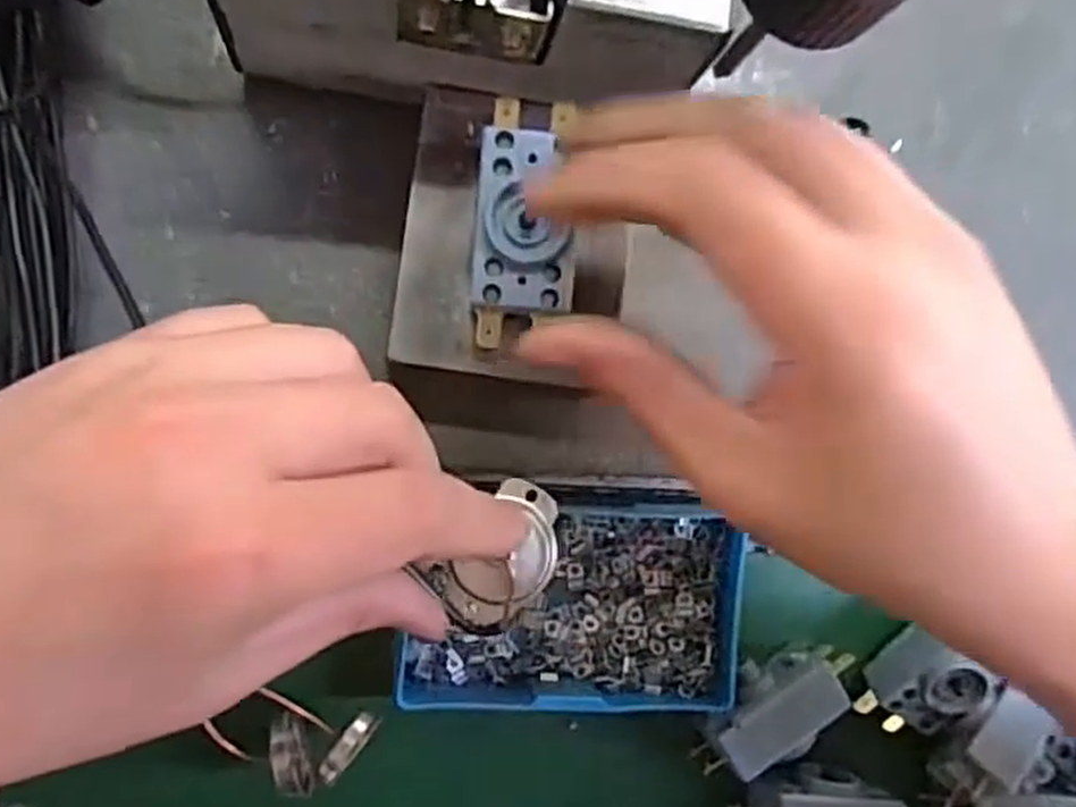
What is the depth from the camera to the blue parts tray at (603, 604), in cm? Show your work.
Edge pixels: (400, 643), (739, 652)
Actual size parallel to the image plane ≈ 11.5 cm
Apparent size = √((739 - 400)² + (652 - 643)²) = 339 px
Focal length ≈ 890 px
Depth = focal length × actual size / apparent size = 890 × 11.5 / 339 = 30.2 cm
